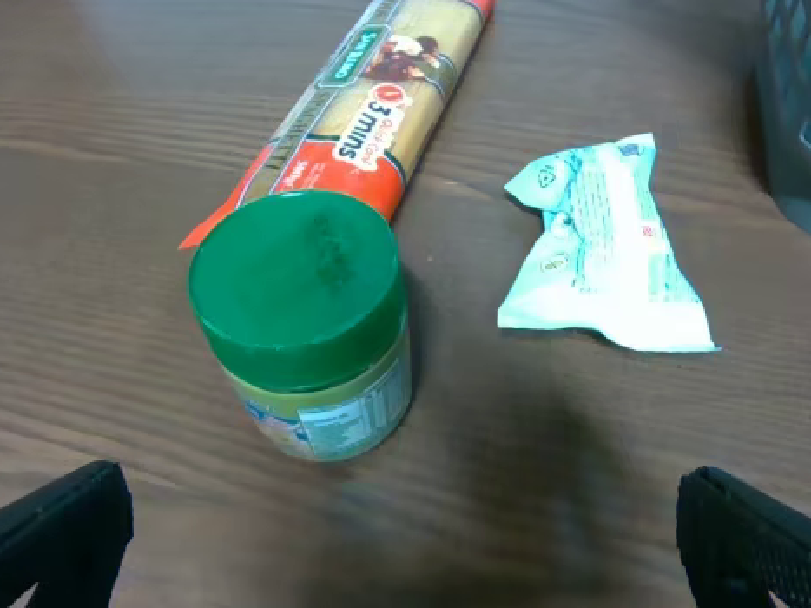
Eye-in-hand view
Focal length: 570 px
Compared with the jaws, the green-lidded jar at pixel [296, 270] is off to the left.
The green-lidded jar lies ahead of the gripper tips, along the gripper axis, by 86 millimeters.
